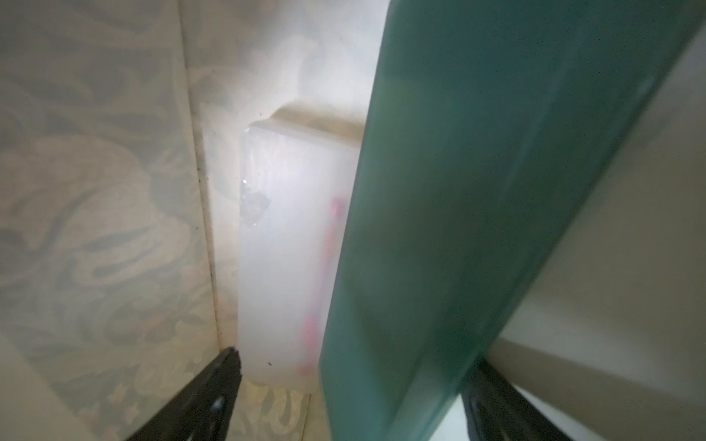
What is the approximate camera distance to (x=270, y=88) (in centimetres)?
11.8

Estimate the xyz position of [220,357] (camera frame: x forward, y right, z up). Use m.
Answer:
(0.085, -0.044, -0.045)

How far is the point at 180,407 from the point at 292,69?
12.3 centimetres

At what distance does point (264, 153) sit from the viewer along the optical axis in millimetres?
111

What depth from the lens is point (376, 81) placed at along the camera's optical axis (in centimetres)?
10.2

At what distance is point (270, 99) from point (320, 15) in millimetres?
40

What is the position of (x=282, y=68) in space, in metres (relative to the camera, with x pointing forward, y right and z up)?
(0.115, -0.030, 0.065)

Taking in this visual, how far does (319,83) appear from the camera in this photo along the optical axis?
11.6 centimetres

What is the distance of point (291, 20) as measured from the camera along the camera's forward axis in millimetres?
107

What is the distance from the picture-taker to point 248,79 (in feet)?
0.384

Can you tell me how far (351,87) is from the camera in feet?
0.381

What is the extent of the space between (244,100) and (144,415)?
17.5 centimetres

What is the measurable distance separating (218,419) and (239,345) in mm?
80

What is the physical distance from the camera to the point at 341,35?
0.356ft

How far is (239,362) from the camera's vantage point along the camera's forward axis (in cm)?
9.8

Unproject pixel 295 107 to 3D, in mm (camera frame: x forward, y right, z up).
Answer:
(121, -26, 50)
